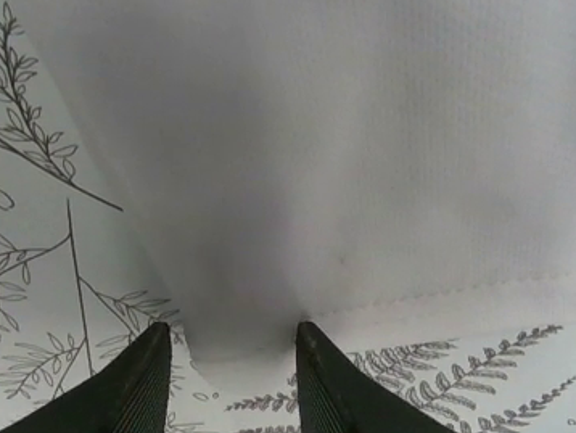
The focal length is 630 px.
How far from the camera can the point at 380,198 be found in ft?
0.406

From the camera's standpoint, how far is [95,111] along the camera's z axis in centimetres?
10.7

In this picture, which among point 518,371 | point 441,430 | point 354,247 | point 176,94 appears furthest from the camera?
point 518,371

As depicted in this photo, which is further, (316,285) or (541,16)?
(316,285)

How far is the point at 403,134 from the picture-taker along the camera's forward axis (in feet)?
0.370

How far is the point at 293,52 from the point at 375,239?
0.047m

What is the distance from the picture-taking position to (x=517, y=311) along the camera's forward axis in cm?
15.2

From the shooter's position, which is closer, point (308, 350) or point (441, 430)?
point (441, 430)

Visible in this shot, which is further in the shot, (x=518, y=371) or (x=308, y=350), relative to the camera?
(x=518, y=371)

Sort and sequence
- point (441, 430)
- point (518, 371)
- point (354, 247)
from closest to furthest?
1. point (441, 430)
2. point (354, 247)
3. point (518, 371)

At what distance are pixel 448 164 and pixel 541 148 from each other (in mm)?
16

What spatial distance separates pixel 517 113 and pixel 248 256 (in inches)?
2.29

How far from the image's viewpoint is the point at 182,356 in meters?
0.163

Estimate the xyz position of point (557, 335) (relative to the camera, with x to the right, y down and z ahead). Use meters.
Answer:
(0.067, 0.030, 0.162)

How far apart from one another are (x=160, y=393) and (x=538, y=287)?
0.087 metres

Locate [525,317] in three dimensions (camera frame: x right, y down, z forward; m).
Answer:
(0.056, 0.024, 0.154)

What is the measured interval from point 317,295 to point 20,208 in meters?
0.067

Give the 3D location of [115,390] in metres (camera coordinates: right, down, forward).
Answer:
(-0.027, 0.027, 0.096)

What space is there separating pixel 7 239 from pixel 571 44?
110 mm

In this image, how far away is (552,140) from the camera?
0.116 metres

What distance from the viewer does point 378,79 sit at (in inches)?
4.14

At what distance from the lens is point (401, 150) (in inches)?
4.55

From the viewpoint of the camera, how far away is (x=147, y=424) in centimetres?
10.4
